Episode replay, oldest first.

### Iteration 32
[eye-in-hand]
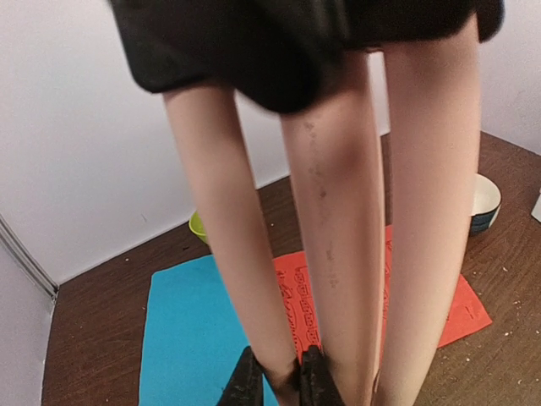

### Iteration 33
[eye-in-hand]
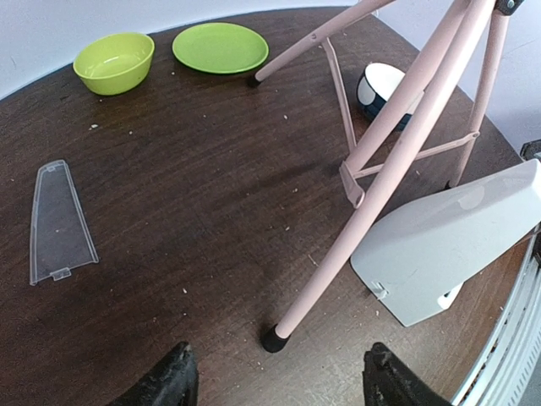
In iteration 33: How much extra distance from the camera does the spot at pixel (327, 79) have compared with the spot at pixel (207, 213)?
Around 14.5 centimetres.

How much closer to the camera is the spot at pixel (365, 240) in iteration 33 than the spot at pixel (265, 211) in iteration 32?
27.1 centimetres.

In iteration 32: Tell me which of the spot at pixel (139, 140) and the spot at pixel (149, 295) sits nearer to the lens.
The spot at pixel (149, 295).

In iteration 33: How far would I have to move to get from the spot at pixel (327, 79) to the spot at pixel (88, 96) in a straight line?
Around 36.9 centimetres.

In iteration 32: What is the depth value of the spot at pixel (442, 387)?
Around 22.0 centimetres.

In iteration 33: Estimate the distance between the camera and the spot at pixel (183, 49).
Around 37.8 centimetres.

